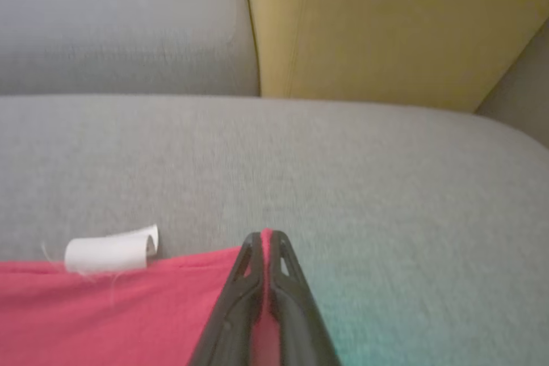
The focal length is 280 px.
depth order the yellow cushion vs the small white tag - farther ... The yellow cushion
